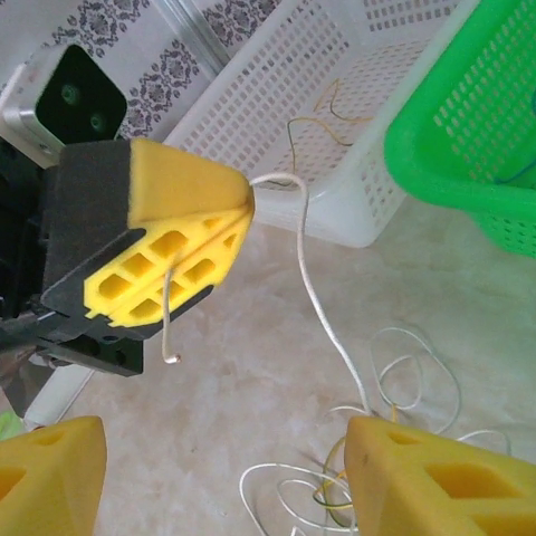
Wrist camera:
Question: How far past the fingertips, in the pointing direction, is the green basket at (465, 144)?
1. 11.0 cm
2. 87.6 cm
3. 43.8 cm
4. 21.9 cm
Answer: 4. 21.9 cm

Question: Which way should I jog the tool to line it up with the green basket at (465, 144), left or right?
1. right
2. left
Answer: 1. right

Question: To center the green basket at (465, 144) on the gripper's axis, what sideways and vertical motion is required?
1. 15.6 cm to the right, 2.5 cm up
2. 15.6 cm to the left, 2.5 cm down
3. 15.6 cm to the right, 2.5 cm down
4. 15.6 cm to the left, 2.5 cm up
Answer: 1. 15.6 cm to the right, 2.5 cm up

